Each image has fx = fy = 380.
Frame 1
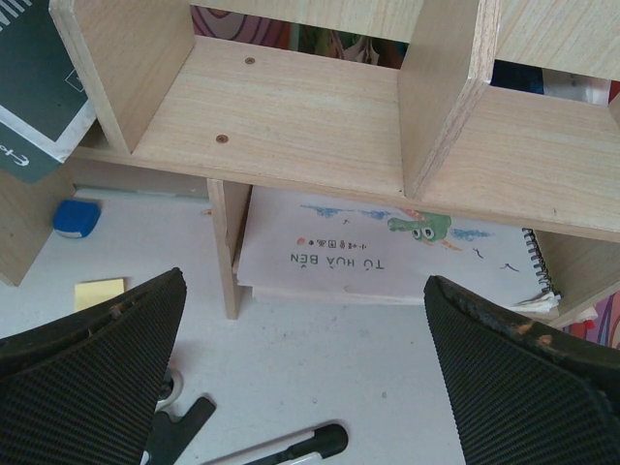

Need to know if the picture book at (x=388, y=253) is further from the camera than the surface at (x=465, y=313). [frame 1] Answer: Yes
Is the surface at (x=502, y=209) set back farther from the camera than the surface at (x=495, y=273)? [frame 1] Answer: No
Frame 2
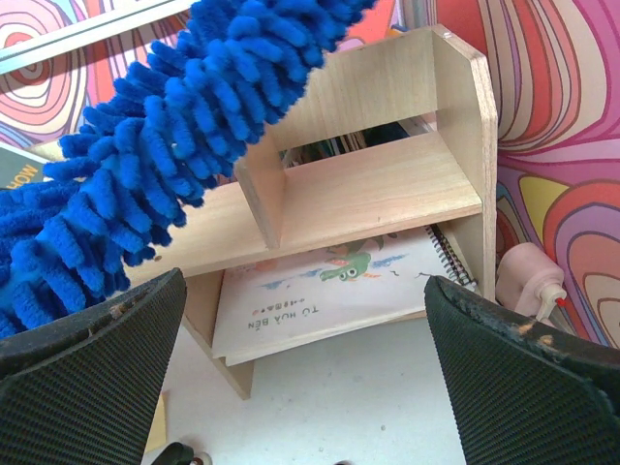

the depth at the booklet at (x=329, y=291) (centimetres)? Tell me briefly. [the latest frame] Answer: 44.7cm, roughly.
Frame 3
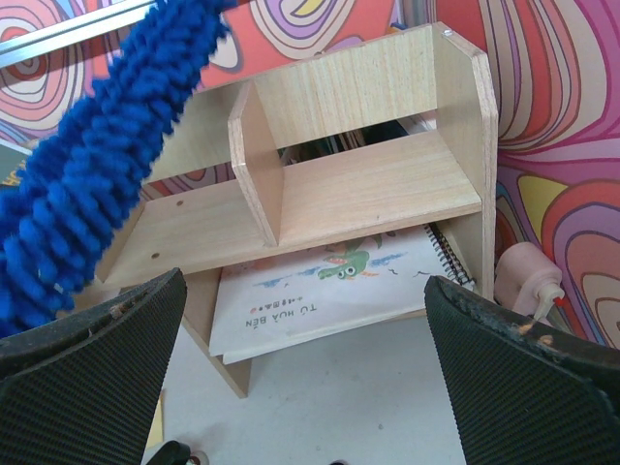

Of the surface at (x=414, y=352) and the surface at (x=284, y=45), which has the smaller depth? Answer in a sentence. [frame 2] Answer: The nearer one is the surface at (x=284, y=45).
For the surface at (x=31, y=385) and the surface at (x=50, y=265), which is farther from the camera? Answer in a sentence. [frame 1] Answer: The surface at (x=50, y=265) is the more distant one.
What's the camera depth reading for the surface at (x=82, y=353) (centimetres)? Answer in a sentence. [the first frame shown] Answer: Its depth is about 8.2cm.
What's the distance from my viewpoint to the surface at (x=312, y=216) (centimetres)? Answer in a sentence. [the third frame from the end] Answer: It's 36.8cm away.
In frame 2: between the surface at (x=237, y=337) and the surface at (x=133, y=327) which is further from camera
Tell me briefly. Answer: Looks like the surface at (x=237, y=337).
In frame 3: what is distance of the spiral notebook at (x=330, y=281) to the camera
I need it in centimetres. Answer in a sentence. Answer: I'd estimate 45.3cm.
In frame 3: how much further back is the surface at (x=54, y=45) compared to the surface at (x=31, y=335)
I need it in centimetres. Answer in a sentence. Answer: It's 48.8cm farther away.
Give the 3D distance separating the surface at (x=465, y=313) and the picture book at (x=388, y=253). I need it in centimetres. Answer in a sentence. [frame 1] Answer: They're about 24.4cm apart.
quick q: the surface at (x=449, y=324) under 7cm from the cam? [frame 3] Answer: No
